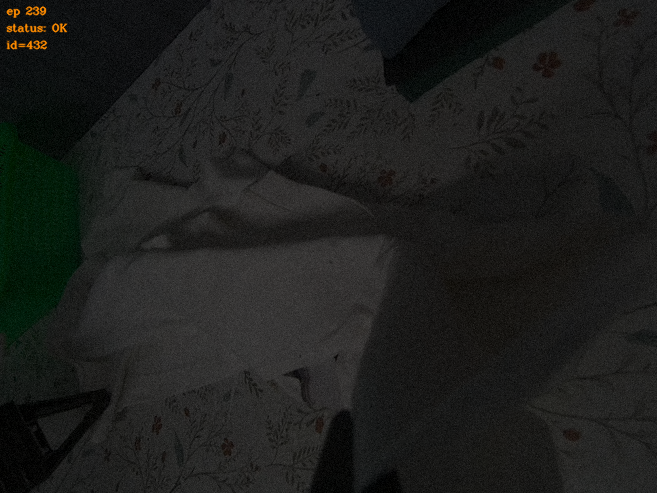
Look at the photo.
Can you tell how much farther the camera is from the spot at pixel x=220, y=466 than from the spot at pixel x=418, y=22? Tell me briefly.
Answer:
Something like 0.131 m.
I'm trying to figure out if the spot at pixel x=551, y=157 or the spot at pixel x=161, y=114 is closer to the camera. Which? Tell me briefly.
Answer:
The spot at pixel x=551, y=157, it seems.
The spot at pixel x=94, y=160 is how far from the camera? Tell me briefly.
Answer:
Roughly 0.596 m from the viewpoint.
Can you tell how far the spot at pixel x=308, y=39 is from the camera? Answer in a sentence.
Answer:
The spot at pixel x=308, y=39 sits about 0.362 m away.
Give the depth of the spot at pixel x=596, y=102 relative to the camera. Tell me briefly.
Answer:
0.209 m, roughly.
